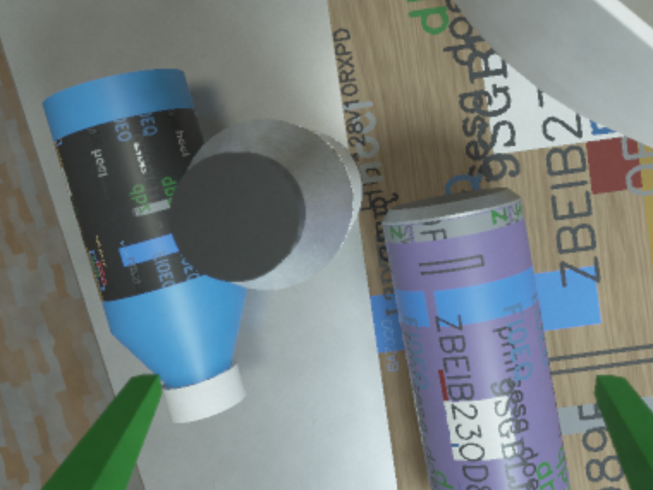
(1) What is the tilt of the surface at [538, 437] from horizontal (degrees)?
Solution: 36 deg
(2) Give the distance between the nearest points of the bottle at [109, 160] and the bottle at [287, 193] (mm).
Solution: 5 millimeters
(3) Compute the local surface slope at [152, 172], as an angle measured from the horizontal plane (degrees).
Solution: 28 deg
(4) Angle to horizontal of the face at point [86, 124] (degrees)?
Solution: 10 deg
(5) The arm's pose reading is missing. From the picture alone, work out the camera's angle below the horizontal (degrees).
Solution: 81 deg
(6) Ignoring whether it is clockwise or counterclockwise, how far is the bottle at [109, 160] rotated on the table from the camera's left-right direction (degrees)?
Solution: 74 deg
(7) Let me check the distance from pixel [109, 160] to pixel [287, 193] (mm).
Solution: 112 millimeters
